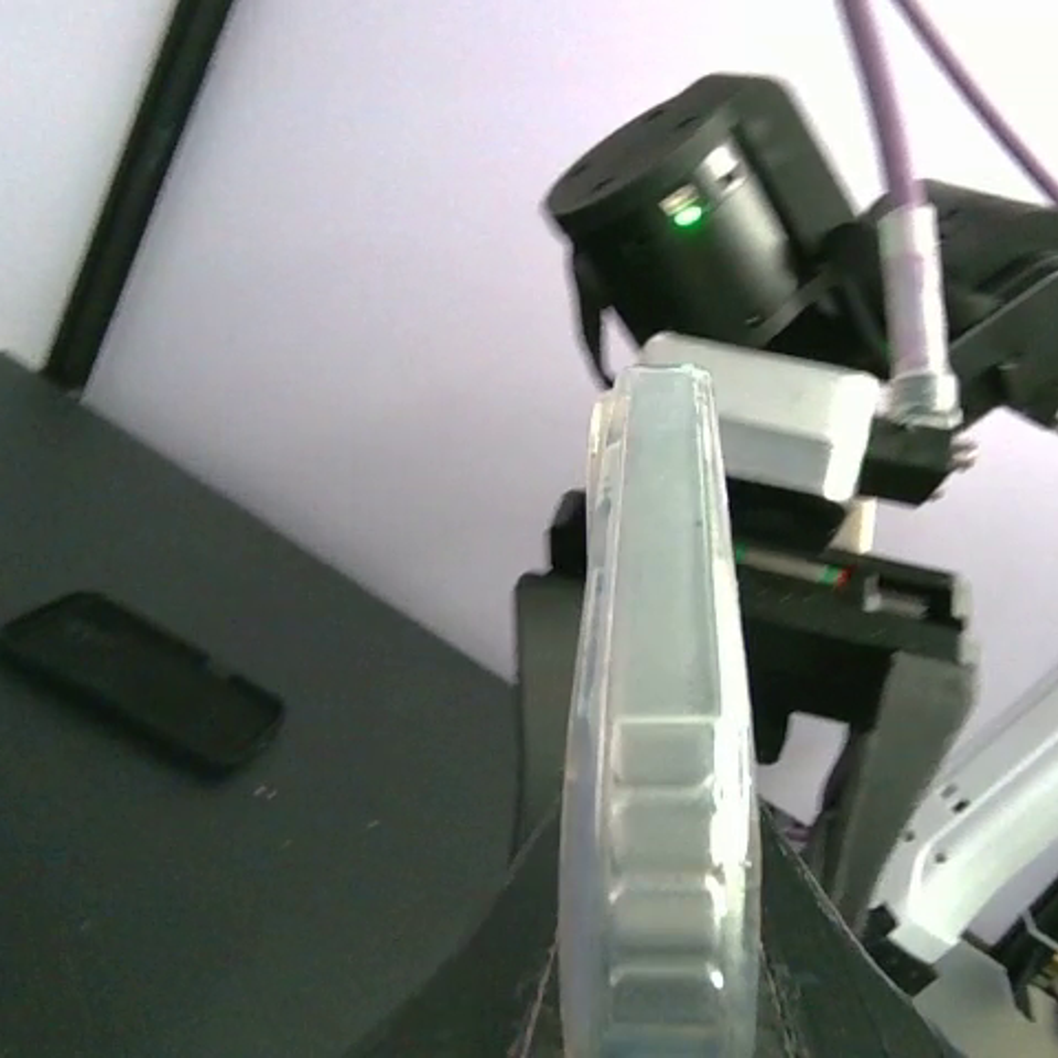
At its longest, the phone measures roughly 6.1 inches.
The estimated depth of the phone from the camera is 19.7 inches.
